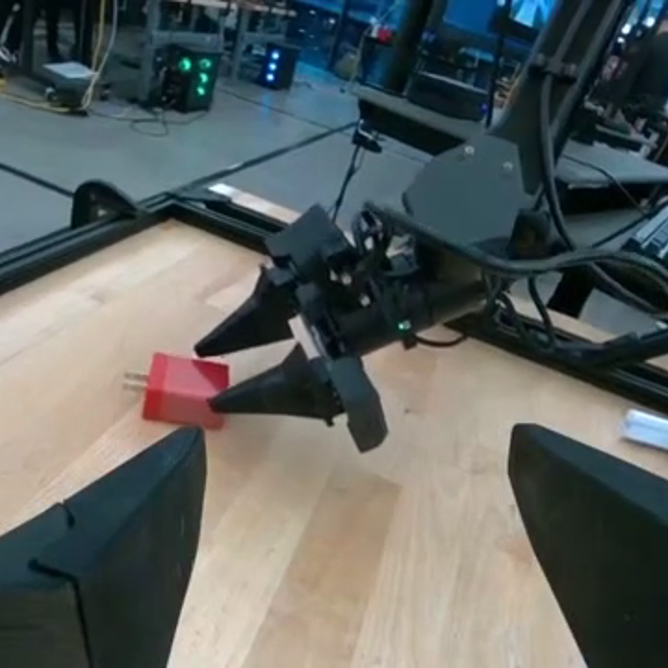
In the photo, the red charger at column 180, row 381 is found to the left of the gripper.
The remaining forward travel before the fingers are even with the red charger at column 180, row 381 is 27.7 centimeters.
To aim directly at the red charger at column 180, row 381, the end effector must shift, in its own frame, down.
